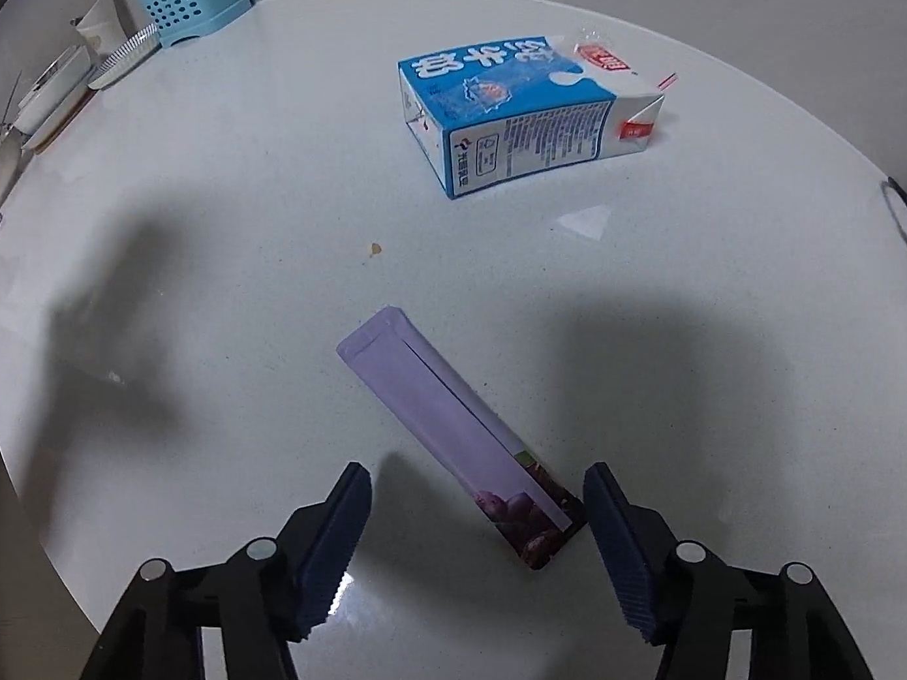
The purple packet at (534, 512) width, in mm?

25 millimetres

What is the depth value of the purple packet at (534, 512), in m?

0.126 metres

